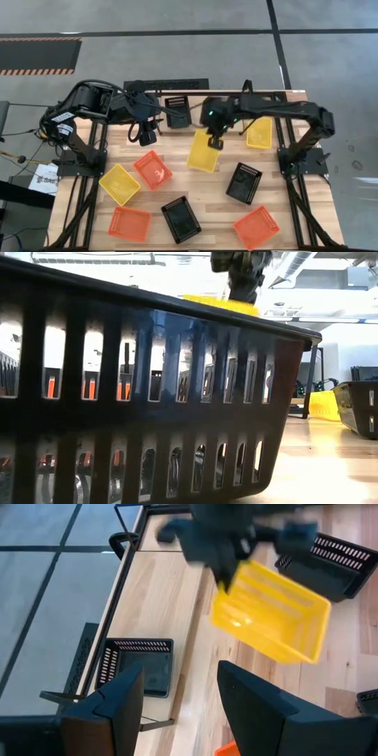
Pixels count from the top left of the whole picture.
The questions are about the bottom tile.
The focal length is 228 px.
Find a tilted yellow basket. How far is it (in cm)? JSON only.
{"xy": [274, 619], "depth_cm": 37.3}
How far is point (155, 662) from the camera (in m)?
0.499
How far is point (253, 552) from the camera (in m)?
0.259
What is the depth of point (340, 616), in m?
0.455
